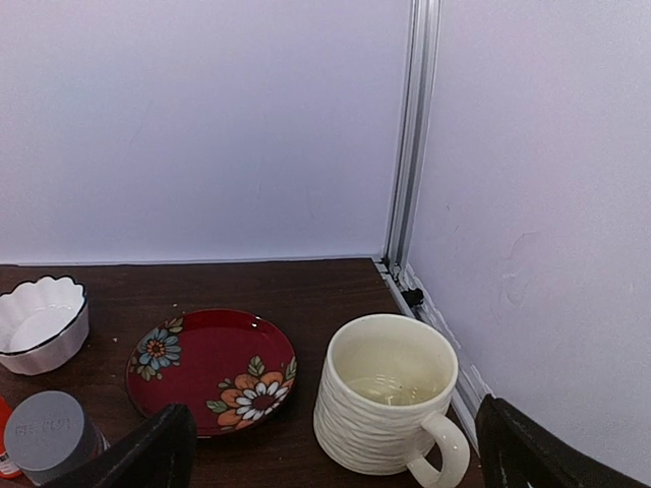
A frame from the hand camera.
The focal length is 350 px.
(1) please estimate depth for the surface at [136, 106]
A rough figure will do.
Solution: 39 centimeters
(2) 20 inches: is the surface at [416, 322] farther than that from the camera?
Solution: No
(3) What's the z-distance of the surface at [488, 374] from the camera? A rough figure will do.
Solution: 32 centimeters
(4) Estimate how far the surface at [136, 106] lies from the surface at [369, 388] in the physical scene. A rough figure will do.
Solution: 44 centimeters
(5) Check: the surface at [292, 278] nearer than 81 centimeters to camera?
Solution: Yes
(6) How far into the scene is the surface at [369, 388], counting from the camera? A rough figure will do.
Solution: 27 centimeters
